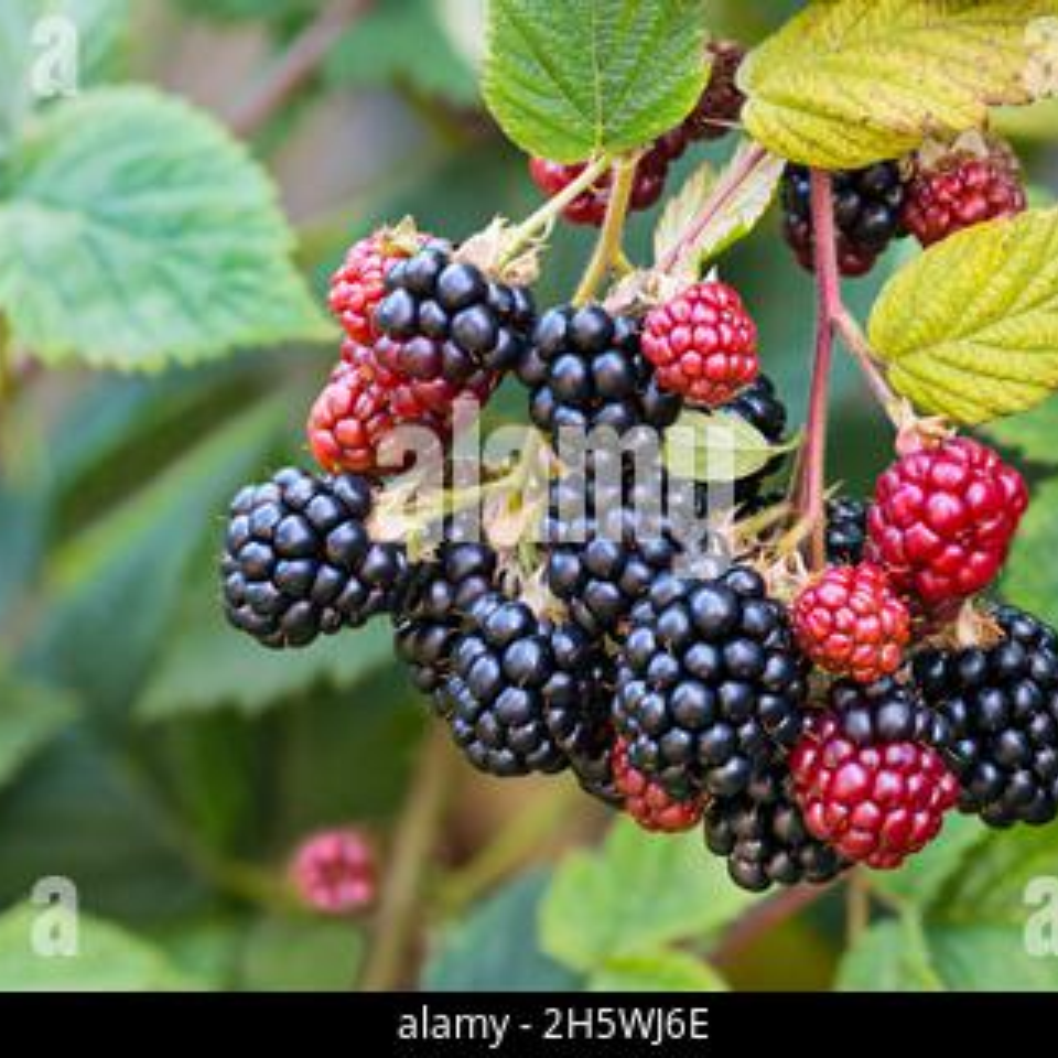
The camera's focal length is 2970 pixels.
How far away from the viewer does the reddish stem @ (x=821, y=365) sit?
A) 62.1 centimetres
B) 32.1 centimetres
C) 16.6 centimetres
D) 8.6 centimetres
B
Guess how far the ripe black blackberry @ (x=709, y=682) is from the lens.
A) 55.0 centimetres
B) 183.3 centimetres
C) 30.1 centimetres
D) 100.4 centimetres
C
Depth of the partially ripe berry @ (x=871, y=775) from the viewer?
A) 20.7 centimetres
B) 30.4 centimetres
B
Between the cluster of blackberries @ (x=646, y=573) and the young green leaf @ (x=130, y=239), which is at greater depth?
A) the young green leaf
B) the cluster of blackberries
A
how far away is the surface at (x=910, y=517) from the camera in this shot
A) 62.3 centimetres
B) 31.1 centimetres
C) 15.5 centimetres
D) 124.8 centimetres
B
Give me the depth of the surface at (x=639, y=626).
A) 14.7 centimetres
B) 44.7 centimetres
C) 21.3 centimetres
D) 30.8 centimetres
D
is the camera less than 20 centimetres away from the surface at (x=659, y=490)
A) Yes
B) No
B
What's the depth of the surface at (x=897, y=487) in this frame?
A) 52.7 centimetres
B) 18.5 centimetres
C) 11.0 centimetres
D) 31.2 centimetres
D
